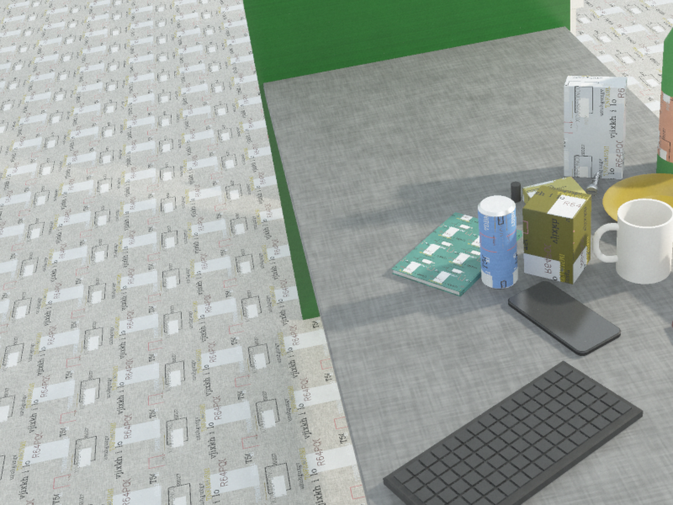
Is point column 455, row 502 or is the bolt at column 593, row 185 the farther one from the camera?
bolt at column 593, row 185
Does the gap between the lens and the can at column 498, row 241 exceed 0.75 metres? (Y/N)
Y
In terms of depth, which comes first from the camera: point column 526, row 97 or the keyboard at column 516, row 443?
keyboard at column 516, row 443
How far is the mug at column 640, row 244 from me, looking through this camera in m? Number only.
1.4
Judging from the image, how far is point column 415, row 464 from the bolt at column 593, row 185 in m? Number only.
0.7
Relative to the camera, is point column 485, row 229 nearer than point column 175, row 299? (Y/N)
Y
